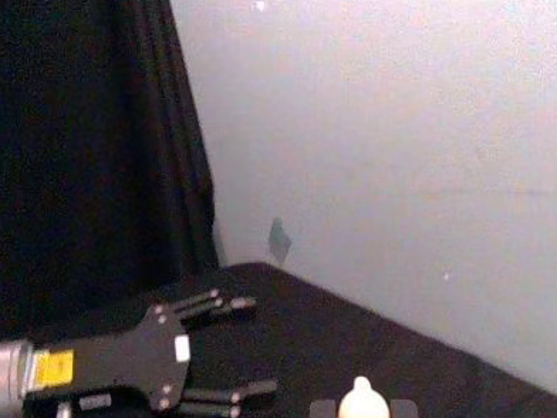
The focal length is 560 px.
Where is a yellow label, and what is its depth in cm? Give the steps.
Location: (53, 364)
Edge pixels: (36, 368), (73, 368)
Apparent span = 73 - 36 = 37 px
Real span ~ 2.2 cm
Distance from the camera = focal length * real span / apparent span = 560 * 2.2 / 37 = 33.3 cm
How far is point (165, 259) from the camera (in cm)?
100.3
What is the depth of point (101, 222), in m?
0.955
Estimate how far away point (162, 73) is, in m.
0.903
